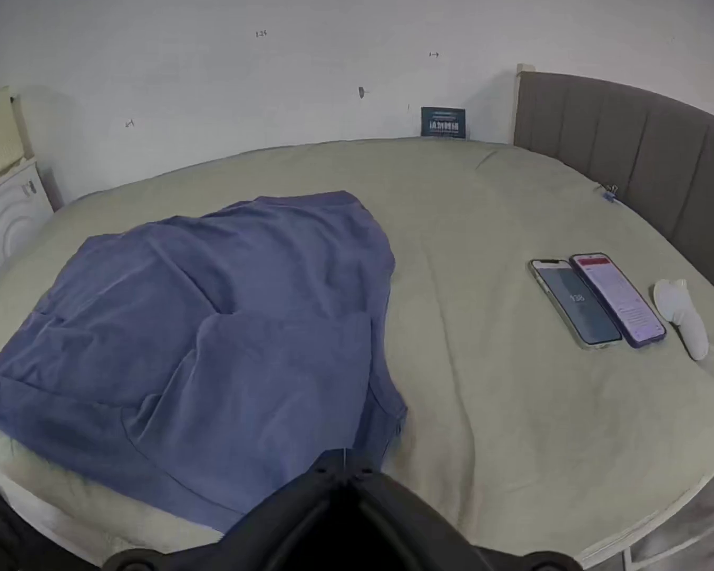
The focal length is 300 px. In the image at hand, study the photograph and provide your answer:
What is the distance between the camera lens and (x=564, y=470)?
0.160m

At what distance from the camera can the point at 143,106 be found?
90.3 cm

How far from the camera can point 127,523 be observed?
0.135 m

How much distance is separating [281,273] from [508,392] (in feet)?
0.877

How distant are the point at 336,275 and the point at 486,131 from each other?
1107 mm

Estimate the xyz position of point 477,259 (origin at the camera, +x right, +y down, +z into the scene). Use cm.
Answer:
(15.3, -3.5, 36.3)

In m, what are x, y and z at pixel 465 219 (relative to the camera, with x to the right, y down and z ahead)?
(0.168, -0.106, 0.447)

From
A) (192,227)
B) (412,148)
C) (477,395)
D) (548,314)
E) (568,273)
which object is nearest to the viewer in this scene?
(477,395)

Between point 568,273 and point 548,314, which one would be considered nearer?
point 548,314

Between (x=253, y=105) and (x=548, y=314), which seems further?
(x=253, y=105)

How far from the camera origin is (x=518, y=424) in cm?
19.5

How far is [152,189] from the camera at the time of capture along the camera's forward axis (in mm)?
813

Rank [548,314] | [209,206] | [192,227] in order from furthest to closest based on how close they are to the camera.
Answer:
[209,206] > [192,227] > [548,314]

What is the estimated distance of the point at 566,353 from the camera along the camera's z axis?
0.244 meters

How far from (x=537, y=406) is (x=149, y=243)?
547 mm

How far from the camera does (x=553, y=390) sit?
21.5cm

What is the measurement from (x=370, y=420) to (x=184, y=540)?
0.554 ft

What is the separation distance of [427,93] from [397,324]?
1073 millimetres

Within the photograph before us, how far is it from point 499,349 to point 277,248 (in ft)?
0.926

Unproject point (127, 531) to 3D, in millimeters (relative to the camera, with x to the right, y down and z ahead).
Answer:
(-180, 185, 129)

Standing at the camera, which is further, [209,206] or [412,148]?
[412,148]

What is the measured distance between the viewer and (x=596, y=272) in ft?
1.089

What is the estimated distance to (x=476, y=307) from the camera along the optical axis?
0.299 meters
